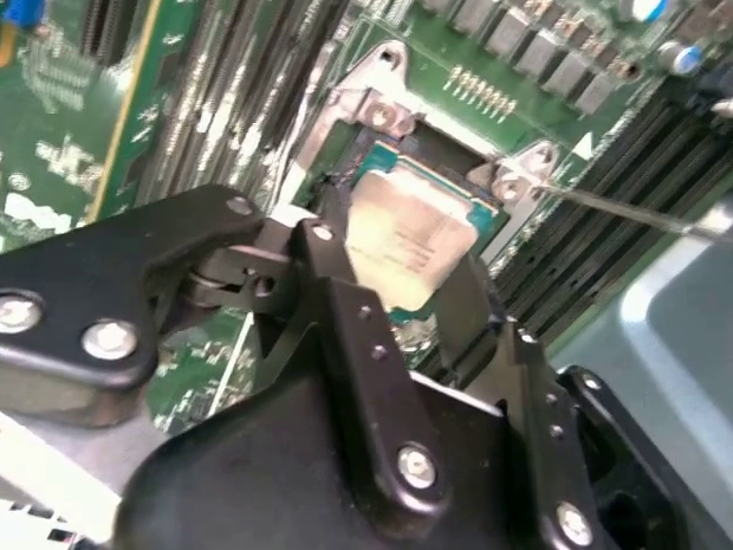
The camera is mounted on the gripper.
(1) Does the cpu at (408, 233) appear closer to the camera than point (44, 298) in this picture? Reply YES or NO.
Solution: NO
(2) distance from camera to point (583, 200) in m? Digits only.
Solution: 0.154
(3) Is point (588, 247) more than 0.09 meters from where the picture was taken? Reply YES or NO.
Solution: YES
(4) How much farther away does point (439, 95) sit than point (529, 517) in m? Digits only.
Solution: 0.065
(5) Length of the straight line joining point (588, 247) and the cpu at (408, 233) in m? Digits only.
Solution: 0.066
